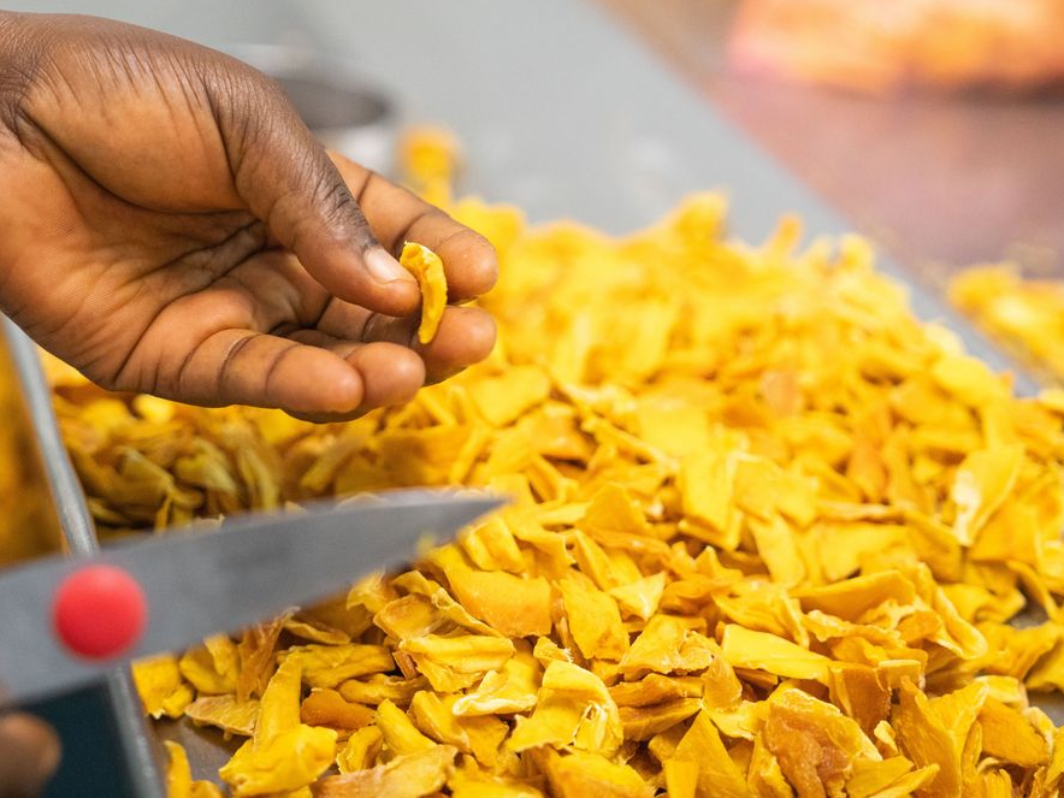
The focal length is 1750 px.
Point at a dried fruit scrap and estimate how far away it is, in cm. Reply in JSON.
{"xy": [429, 287], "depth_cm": 48.6}
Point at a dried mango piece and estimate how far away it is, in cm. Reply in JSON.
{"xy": [571, 713], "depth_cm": 48.3}
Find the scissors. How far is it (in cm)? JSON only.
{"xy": [74, 598], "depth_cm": 41.0}
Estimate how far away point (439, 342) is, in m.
0.49
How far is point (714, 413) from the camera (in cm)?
59.3
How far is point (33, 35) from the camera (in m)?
0.53
